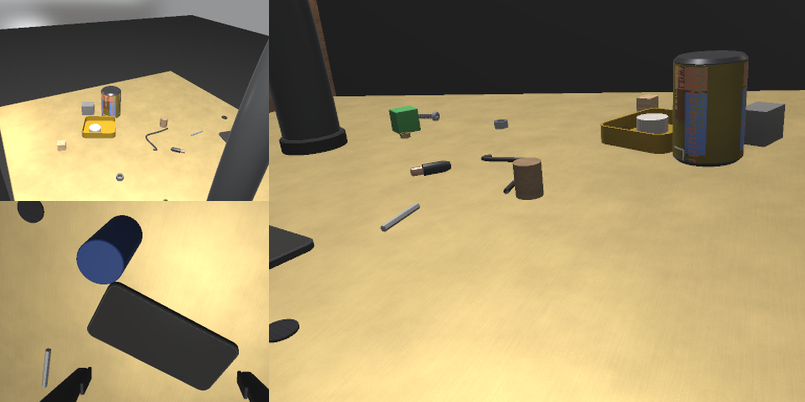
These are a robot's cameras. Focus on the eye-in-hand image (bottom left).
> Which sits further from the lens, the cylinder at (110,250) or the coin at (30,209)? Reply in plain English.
Of the two, the coin at (30,209) and the cylinder at (110,250), the farther is the coin.
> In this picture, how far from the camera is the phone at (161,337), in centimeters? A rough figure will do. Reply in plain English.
Judging by eye, the phone at (161,337) is 30 cm from the camera.
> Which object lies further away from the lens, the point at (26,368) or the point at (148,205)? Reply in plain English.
For the point at (26,368) versus the point at (148,205), the deeper object is the point at (26,368).
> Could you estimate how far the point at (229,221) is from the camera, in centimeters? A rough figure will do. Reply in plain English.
Along the camera's viewing axis, the point at (229,221) is 24 cm out.
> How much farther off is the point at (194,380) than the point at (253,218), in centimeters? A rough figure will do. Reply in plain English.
The point at (194,380) is more remote from the camera than the point at (253,218) by 8 cm.
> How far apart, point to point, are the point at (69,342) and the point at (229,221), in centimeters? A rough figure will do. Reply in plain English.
The direct distance between the point at (69,342) and the point at (229,221) works out to 21 cm.
